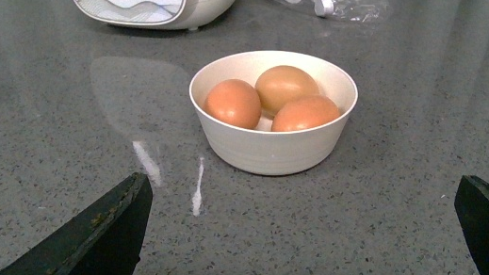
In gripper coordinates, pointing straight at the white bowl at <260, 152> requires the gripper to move down.
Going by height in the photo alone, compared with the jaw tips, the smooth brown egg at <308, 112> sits higher.
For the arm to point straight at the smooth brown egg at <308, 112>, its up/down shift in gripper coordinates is 6.0 cm down.
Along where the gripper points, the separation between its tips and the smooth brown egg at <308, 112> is 13.4 cm.
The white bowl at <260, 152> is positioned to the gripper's left.
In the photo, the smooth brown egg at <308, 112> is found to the right of the gripper.
